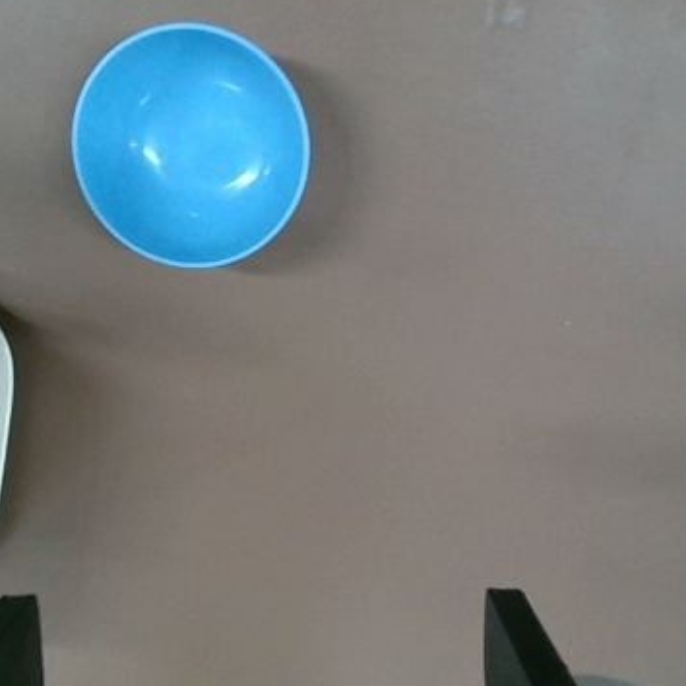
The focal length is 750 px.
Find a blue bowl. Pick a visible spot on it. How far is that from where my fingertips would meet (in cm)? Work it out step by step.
Where the fingertips would meet: at (267, 606), depth ≈ 16.4 cm
Blue bowl: at (188, 130), depth ≈ 46.7 cm
Ahead = object depth - fingertip depth = 46.7 - 16.4 = 30.3 cm
Right of the fingertips ≈ -6.8 cm
Down from the fingertips ≈ -18.1 cm
Total distance = sqrt(ahead^2 + right^2 + down^2) = sqrt(30.3^2 + (-6.8)^2 + (-18.1)^2) = 35.9 cm
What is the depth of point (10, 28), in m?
0.46
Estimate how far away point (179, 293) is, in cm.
50.3
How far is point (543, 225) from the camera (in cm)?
47.4
